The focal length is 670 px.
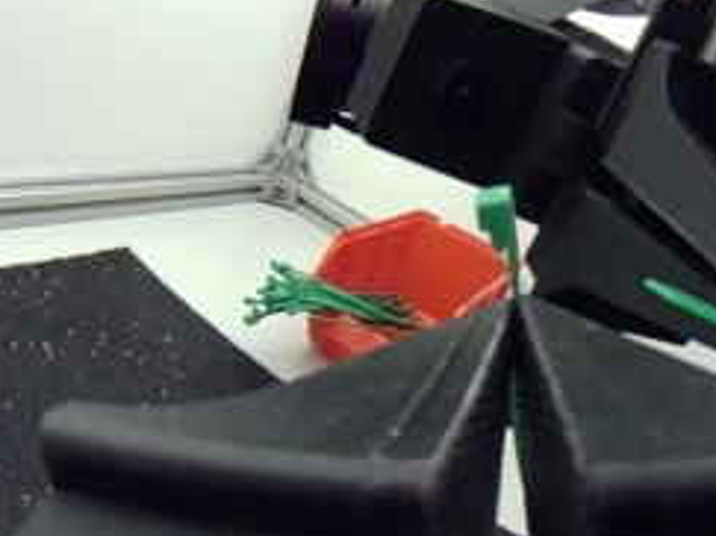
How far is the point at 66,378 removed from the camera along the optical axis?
0.481 m

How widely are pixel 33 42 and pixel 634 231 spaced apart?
25.74 inches

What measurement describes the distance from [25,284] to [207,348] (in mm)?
179

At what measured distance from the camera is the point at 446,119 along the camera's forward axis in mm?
166

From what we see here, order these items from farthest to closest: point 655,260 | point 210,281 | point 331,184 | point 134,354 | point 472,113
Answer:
point 331,184
point 210,281
point 134,354
point 472,113
point 655,260

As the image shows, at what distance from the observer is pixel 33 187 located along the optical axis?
67.3 centimetres

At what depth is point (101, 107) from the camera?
2.375 feet

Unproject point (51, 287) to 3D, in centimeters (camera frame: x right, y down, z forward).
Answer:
(-28.3, 2.8, 57.2)

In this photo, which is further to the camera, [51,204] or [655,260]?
[51,204]

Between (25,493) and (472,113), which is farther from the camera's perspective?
(25,493)

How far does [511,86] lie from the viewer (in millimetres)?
164

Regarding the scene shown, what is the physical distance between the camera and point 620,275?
13.1 centimetres

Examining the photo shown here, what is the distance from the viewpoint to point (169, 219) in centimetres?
82.3

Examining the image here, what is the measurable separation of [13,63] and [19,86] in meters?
0.029

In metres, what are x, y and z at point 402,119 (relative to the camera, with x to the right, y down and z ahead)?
(0.011, -0.037, 0.164)

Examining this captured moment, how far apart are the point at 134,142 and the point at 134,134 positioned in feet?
0.039

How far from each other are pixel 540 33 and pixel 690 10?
3.9 centimetres

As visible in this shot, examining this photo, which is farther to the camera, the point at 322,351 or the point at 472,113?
the point at 322,351

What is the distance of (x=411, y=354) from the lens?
0.257 ft

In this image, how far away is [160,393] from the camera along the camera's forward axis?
20.28 inches

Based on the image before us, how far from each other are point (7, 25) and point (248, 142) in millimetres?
451

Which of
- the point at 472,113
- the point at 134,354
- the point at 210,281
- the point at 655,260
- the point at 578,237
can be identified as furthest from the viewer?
the point at 210,281

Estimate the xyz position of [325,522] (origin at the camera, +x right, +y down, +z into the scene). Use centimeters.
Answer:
(-0.3, 1.7, 4.2)
